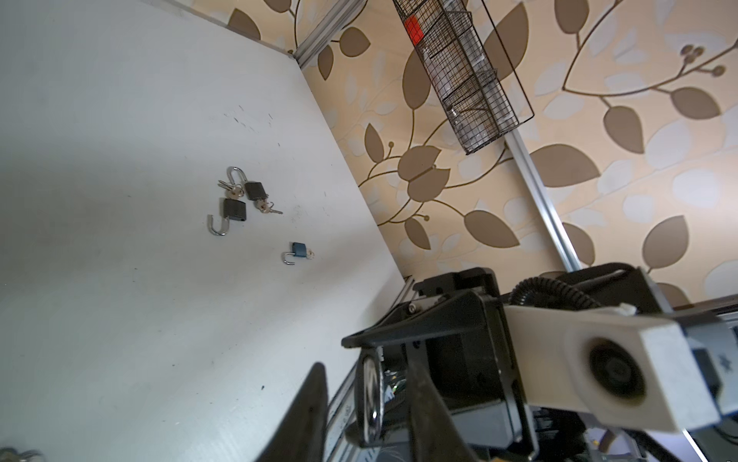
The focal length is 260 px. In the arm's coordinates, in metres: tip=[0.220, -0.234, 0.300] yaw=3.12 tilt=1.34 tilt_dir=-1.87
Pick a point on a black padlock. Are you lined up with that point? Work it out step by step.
Black padlock: at (234, 207)
Going straight down, the gripper lands at: (113, 444)
Error right in the image ~ 0.001 m
Error up in the image ~ 0.271 m
Image right, in the arm's axes = (cos(yaw), sin(yaw)) = (cos(3.12), sin(3.12)) = (-1.000, 0.022)
Image up, in the arm's axes = (-sin(yaw), cos(yaw)) = (-0.022, -1.000)
Move = error right * image right + error up * image up = 0.001 * (-1.000, 0.022) + 0.271 * (-0.022, -1.000) = (-0.007, -0.271) m
New position = tip + move = (0.220, -0.234) + (-0.007, -0.271) = (0.213, -0.505) m
Distance to move = sqrt((-0.007)**2 + (-0.271)**2) = 0.271 m
Lined up (within 0.02 m)? 0.271 >= 0.02, so no
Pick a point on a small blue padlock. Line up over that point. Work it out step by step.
Small blue padlock: at (301, 251)
Going straight down, the gripper lands at: (113, 444)
Error right in the image ~ 0.133 m
Error up in the image ~ 0.271 m
Image right, in the arm's axes = (cos(yaw), sin(yaw)) = (cos(3.12), sin(3.12)) = (-1.000, 0.022)
Image up, in the arm's axes = (-sin(yaw), cos(yaw)) = (-0.022, -1.000)
Move = error right * image right + error up * image up = 0.133 * (-1.000, 0.022) + 0.271 * (-0.022, -1.000) = (-0.139, -0.268) m
New position = tip + move = (0.220, -0.234) + (-0.139, -0.268) = (0.081, -0.502) m
Distance to move = sqrt((-0.139)**2 + (-0.268)**2) = 0.302 m
Lined up before the move (within 0.02 m)? 0.302 >= 0.02, so no
